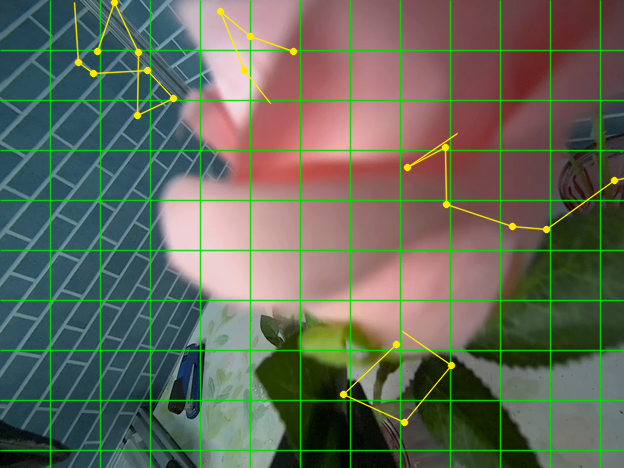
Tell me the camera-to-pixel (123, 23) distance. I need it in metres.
0.640 m

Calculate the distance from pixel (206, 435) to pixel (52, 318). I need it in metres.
0.403 m

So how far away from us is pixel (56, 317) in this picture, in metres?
0.590 m

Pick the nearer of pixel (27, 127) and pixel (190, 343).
pixel (27, 127)

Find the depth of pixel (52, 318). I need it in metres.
0.585 m

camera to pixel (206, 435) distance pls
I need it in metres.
0.559 m

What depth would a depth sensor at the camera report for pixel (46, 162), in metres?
0.572 m

